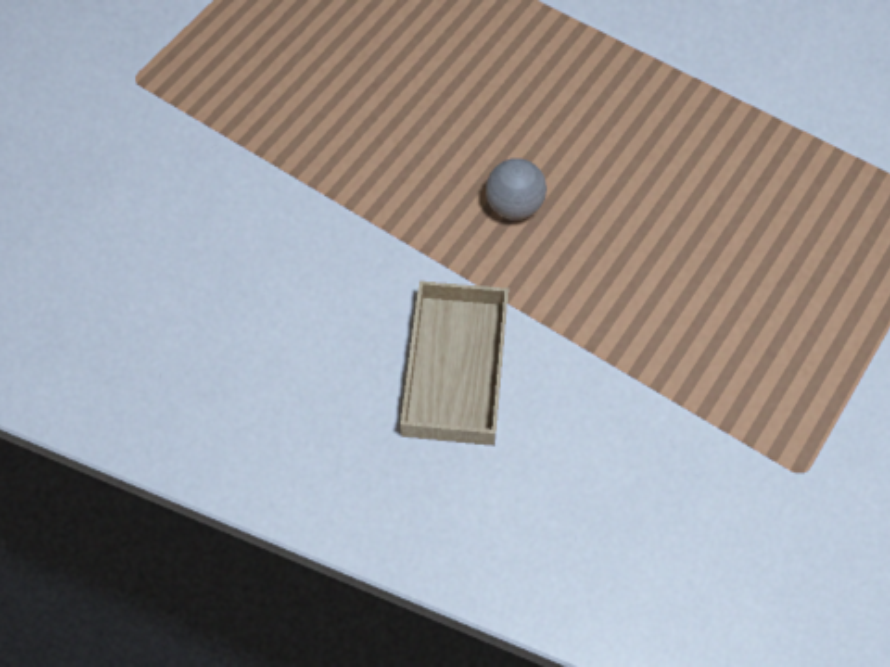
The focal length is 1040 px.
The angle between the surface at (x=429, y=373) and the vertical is 90 deg.
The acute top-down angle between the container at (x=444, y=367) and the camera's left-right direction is 84 deg.
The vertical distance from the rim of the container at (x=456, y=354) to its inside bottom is 1.8 centimeters.
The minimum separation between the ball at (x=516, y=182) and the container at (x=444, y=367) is 5.5 centimeters.
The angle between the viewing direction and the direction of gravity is 27 deg.
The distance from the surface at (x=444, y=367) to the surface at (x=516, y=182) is 12.7 centimeters.
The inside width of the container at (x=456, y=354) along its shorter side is 5.1 centimeters.
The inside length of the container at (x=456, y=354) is 9.2 centimeters.
